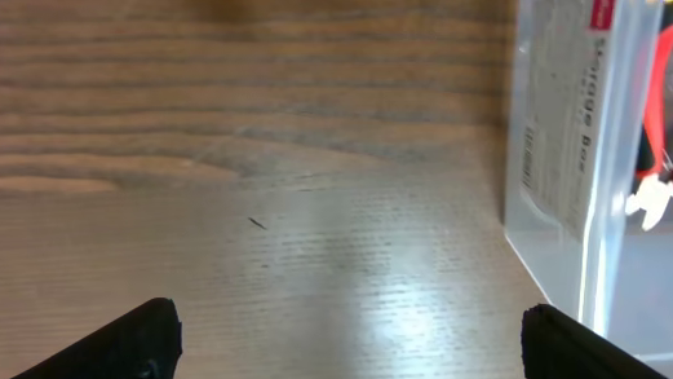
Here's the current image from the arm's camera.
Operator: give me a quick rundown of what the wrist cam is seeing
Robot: The camera looks down at a brown wood-grain surface with a bright light reflection near the bottom. A clear plastic box with a label stands at the right edge, with some red, black and white items partly visible in it. Two dark gripper fingertips show in the lower corners.
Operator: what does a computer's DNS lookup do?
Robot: It translates a domain name into an IP address so the computer can connect to it.
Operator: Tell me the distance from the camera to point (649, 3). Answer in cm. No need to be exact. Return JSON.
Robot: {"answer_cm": 10}
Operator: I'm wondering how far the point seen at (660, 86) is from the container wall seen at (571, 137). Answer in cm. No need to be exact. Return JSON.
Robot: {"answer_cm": 9}
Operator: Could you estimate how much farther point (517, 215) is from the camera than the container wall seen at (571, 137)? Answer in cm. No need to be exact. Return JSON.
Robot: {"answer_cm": 8}
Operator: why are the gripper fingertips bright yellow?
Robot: They aren't yellow; the fingertips in view are black.
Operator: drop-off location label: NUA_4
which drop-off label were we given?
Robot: The drop-off label is NUA_4.
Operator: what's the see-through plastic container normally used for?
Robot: It's normally used for storing and organizing small items.
